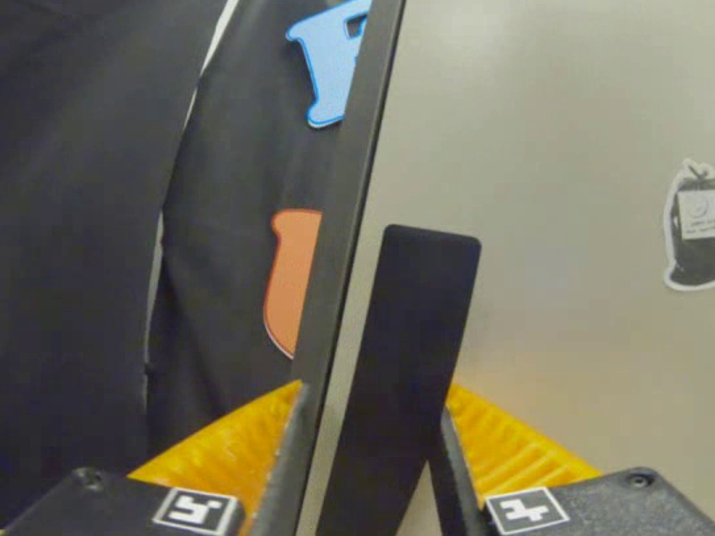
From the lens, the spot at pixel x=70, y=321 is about 24 in away.
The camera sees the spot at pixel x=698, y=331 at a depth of 4 in.
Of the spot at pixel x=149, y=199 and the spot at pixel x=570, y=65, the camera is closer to the spot at pixel x=570, y=65.
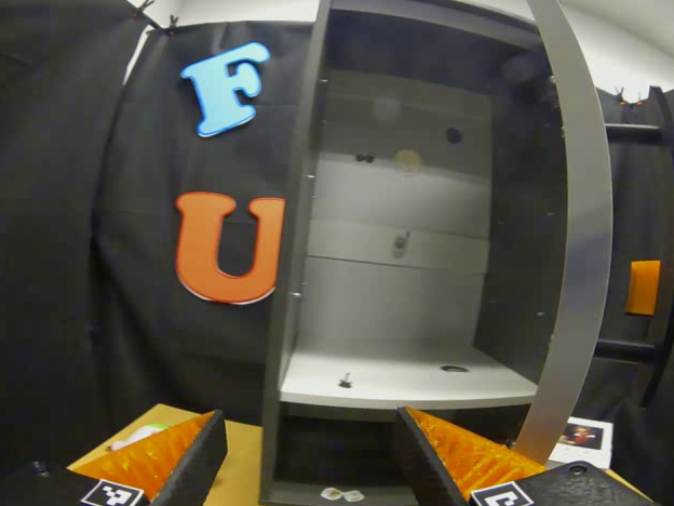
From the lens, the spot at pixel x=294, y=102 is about 32 in away.
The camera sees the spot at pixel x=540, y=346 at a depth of 15 in.
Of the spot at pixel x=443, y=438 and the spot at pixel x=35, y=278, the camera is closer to the spot at pixel x=443, y=438.
